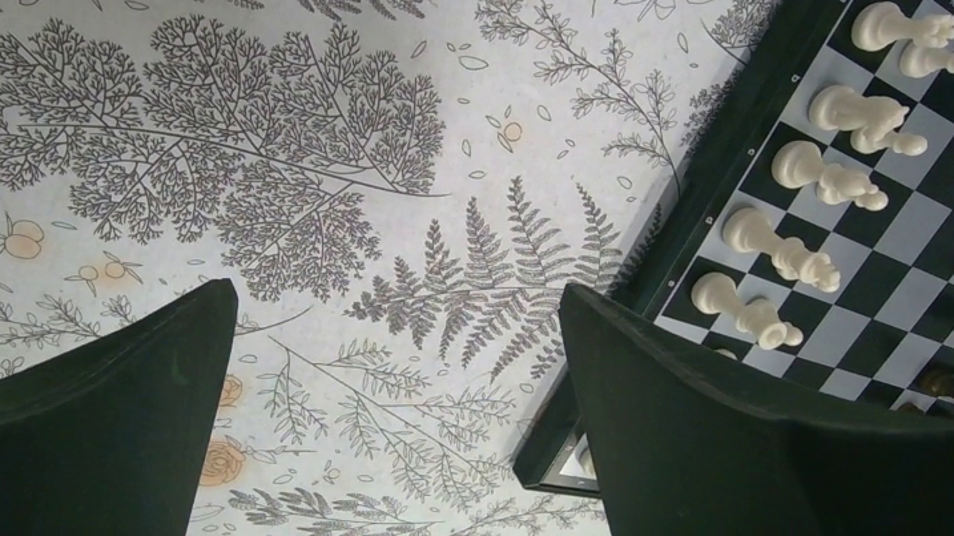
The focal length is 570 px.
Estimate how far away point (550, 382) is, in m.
0.279
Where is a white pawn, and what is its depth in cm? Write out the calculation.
Pixel: (802, 266)
Opposite edges: (729, 219), (839, 283)
Size in pixels = √((839 - 729)² + (283 - 219)²) = 127 px
Actual size ≈ 4.6 cm
Depth = focal length · actual size / size in pixels = 570 · 4.6 / 127 = 20.6 cm
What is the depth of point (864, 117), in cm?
21.1
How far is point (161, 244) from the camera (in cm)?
20.8
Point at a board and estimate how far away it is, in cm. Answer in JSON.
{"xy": [881, 326], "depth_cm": 29.5}
